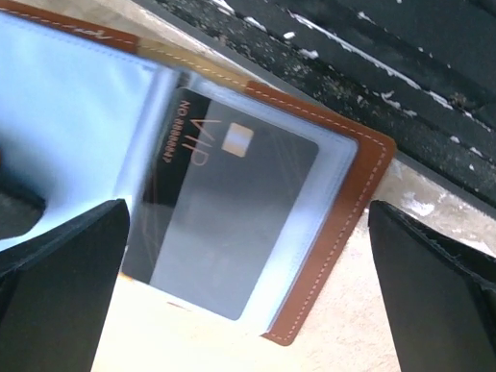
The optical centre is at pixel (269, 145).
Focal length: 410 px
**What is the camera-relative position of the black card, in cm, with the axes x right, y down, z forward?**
(-1.2, 0.6, 14.2)

